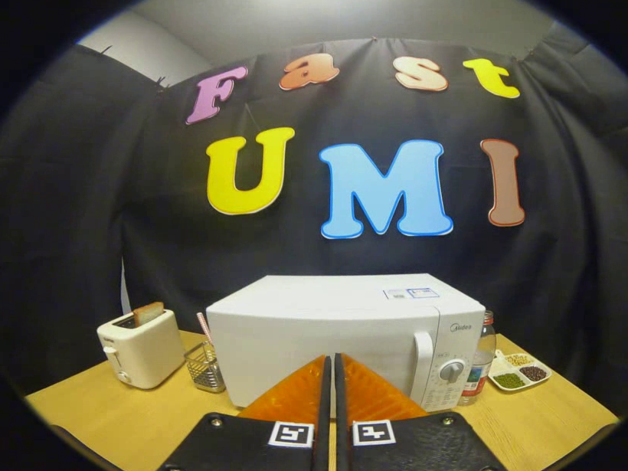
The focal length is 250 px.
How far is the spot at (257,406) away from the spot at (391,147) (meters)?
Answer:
It comes to 0.703 meters.
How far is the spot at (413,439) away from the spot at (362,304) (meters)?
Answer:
It comes to 0.282 meters.
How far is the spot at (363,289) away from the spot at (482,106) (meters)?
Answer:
It comes to 0.787 meters.
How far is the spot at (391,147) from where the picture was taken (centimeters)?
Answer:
Approximately 63.3 centimeters.
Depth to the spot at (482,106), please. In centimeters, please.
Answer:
It's about 58.5 centimeters away.
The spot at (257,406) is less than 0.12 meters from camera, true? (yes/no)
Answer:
Yes
